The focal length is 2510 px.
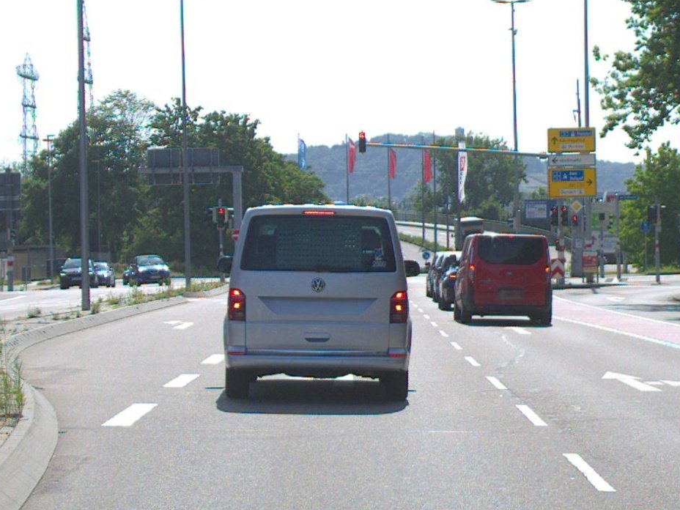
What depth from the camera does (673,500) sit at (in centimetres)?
1528

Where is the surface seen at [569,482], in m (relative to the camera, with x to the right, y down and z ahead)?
(1.50, 1.47, 16.34)

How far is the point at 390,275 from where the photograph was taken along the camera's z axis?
78.8ft

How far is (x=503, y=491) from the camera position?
1577 centimetres

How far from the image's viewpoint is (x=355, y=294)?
2398 centimetres

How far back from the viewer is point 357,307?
24.1 metres

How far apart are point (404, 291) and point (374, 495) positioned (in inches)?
345

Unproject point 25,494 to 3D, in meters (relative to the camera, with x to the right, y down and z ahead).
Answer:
(-1.77, 1.34, 14.18)

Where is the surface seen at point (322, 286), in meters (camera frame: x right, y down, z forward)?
(-0.17, 0.30, 23.99)

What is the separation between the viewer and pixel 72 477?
16.5 m

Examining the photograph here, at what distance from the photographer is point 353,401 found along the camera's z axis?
24659mm

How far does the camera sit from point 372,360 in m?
23.9

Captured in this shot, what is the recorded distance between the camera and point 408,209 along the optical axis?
80.0ft

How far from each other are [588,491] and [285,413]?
753 cm
